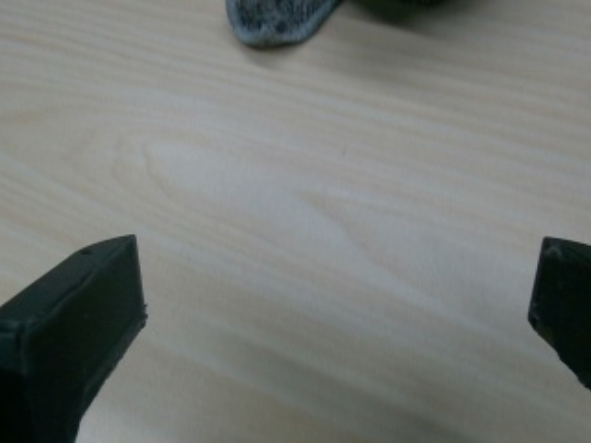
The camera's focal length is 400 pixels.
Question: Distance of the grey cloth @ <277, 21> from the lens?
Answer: Along the camera's viewing axis, the grey cloth @ <277, 21> is 180 mm out.

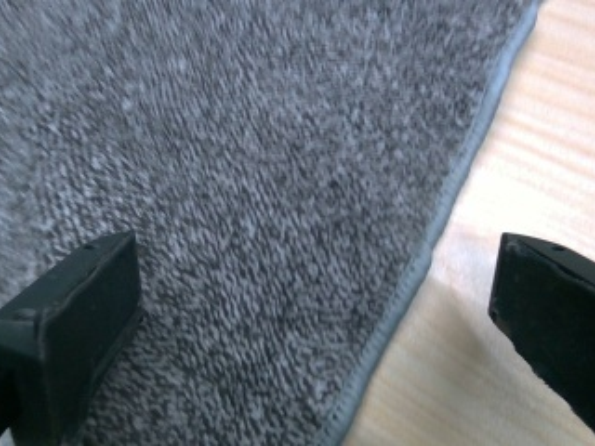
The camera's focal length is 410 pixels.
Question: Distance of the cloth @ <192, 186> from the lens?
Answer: Along the camera's viewing axis, the cloth @ <192, 186> is 103 mm out.

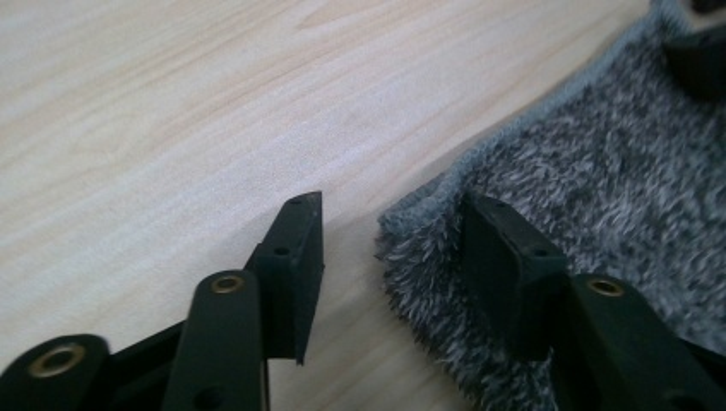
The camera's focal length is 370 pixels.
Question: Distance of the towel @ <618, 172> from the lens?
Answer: Along the camera's viewing axis, the towel @ <618, 172> is 104 mm out.

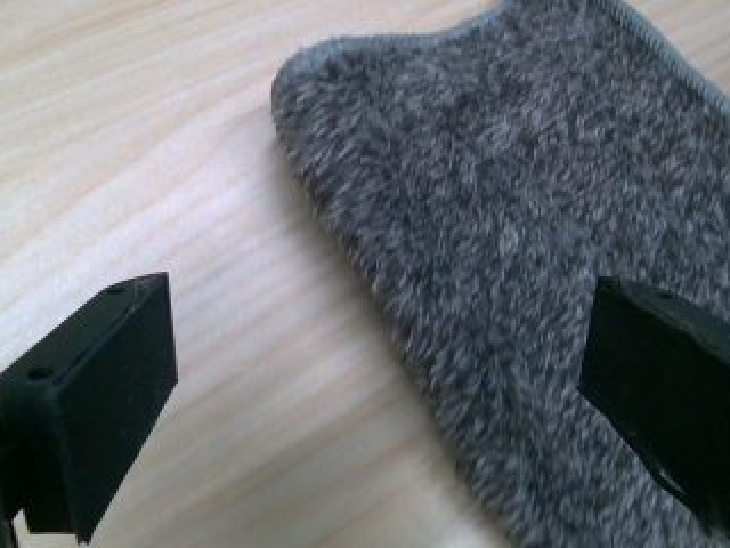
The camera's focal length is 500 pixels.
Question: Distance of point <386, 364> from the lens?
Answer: Along the camera's viewing axis, point <386, 364> is 133 mm out.

